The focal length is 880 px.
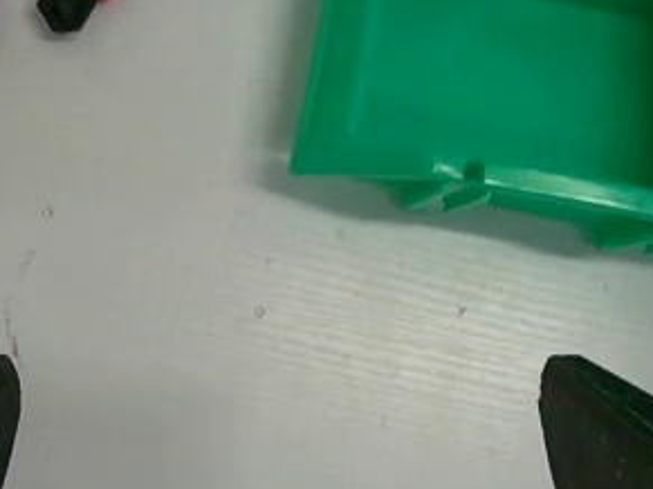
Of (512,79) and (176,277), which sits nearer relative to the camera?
(176,277)

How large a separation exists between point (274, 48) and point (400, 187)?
0.082 m

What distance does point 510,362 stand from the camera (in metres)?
0.371

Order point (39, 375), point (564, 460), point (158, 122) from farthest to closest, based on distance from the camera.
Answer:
point (158, 122) → point (39, 375) → point (564, 460)

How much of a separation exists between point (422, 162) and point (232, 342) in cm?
11.0

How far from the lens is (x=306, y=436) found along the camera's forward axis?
0.350m

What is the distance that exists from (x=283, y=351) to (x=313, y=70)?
0.111 meters

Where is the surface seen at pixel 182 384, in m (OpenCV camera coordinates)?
(-0.057, 0.055, 0.343)

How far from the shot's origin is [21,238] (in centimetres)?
33.8

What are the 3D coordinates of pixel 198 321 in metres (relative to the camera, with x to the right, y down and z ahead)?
(-0.051, 0.031, 0.348)

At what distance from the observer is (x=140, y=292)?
344 mm

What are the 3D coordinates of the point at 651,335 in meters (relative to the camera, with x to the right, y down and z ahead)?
(0.143, 0.040, 0.385)

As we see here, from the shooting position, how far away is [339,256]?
36.2 cm

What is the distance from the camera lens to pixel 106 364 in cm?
33.8

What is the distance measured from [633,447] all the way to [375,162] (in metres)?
0.209

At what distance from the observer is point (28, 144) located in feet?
1.126

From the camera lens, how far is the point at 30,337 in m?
0.334

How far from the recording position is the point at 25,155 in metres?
0.342

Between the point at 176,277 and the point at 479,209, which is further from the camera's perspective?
the point at 479,209

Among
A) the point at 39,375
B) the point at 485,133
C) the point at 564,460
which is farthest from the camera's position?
the point at 485,133

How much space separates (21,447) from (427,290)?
173mm

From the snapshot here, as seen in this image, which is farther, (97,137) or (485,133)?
(485,133)
